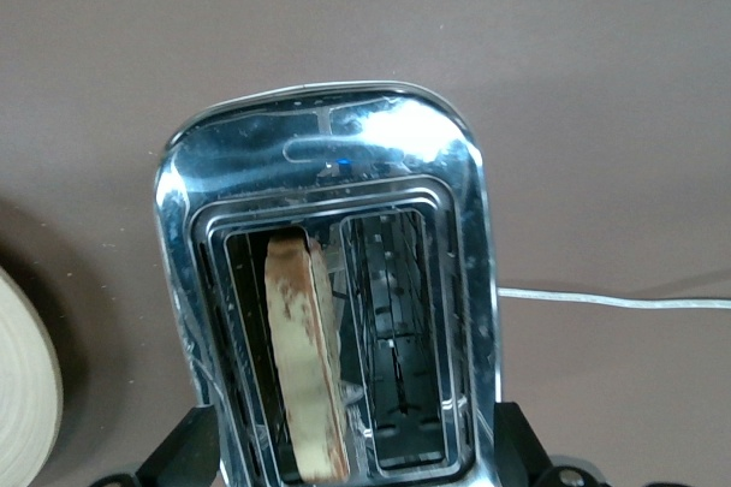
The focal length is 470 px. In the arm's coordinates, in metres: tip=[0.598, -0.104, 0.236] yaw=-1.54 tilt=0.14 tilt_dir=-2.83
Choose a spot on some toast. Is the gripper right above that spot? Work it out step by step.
Toast: at (308, 360)
Spot straight below the gripper: (358, 334)
Gap right in the image ≈ -0.021 m
Gap up in the image ≈ 0.003 m
Image right, in the arm's axes = (cos(yaw), sin(yaw)) = (cos(-1.54), sin(-1.54)) = (0.031, -1.000)
Image up, in the arm's axes = (-sin(yaw), cos(yaw)) = (1.000, 0.031)
Move = gap right × image right + gap up × image up = -0.021 × (0.031, -1.000) + 0.003 × (1.000, 0.031) = (0.002, 0.021) m
Target = tip + move = (0.598, -0.104) + (0.002, 0.021) = (0.600, -0.083) m
Length of the move = √(0.002² + 0.021²) = 0.021 m
Lined up (within 0.02 m)? 0.021 ≥ 0.02, so no
